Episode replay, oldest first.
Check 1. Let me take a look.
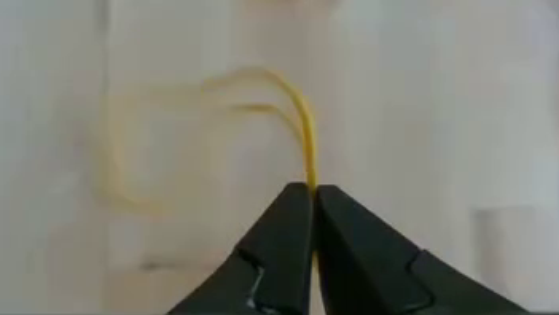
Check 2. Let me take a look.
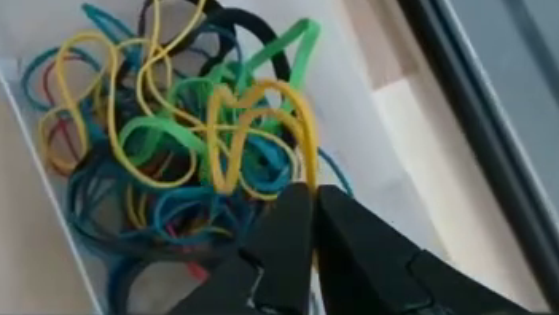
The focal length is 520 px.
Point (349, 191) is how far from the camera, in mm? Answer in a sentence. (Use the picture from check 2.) The depth at point (349, 191) is 305 mm.
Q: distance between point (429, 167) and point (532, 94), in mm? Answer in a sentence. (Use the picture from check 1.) A straight line from point (429, 167) to point (532, 94) would be 58 mm long.
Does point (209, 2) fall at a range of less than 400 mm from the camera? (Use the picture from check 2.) yep
